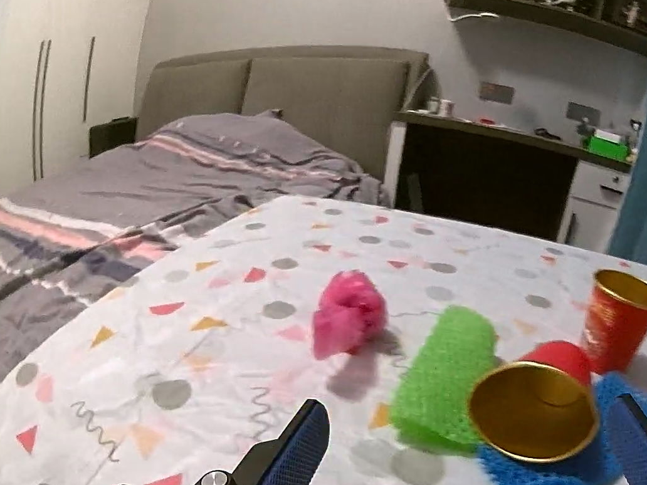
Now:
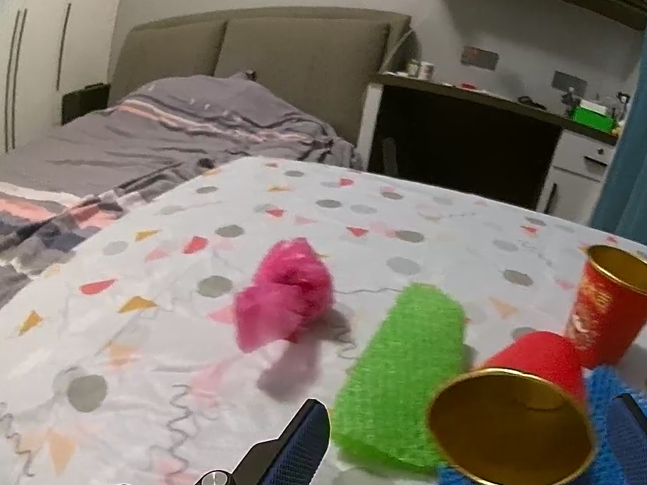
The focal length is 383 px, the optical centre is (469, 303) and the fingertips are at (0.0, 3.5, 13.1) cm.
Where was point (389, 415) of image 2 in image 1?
[438, 405]
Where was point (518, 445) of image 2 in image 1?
[539, 428]
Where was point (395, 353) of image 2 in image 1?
[441, 358]
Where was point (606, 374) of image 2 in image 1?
[614, 378]
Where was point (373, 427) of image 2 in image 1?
[427, 413]
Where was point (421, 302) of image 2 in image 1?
[459, 320]
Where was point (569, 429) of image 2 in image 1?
[578, 410]
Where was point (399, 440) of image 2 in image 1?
[446, 424]
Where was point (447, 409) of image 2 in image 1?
[482, 398]
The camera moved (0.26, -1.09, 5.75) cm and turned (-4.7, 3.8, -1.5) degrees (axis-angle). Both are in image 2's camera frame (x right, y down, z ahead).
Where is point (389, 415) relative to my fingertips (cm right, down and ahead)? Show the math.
Same point in image 1: (438, 405)
Lens distortion: small
Corrected for the turn = (438, 405) rotated by (4.7, -3.8, 1.5) degrees = (411, 371)
Shift in y = 371 - 415 = -44 px
Pixels from centre = 371 - 303 = 68 px
Depth = (focal length * move down - pixels from centre * move ahead) / shift = (383 * (-1.09) - 68 * 5.75) / (-44) = (-417.47 - 391) / (-44) = -808.47 / (-44) = 18.4 cm
Right of the camera ~ -4.0 cm
Down from the camera ~ 5.6 cm
From the fingertips = (right, down, depth) - fingertips = (-4.0, 5.6, 18.4) - (0.0, 3.5, 13.1) = (-4.0, 2.1, 5.3) cm
If I closed now, would that point be between the fingertips? no
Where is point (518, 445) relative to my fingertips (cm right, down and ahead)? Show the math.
Same point in image 1: (539, 428)
Lens distortion: small
Corrected for the turn = (539, 428) rotated by (4.7, -3.8, 1.5) degrees = (509, 394)
Shift in y = 394 - 445 = -51 px
Pixels from centre = 394 - 303 = 91 px
Depth = (focal length * move down - pixels from centre * move ahead) / shift = (383 * (-1.09) - 91 * 5.75) / (-51) = (-417.47 - 523.25) / (-51) = -940.72 / (-51) = 18.4 cm
Right of the camera ~ 2.4 cm
Down from the camera ~ 7.2 cm
From the fingertips = (right, down, depth) - fingertips = (2.4, 7.2, 18.4) - (0.0, 3.5, 13.1) = (2.4, 3.7, 5.3) cm
If I closed now, would that point be between the fingertips? no
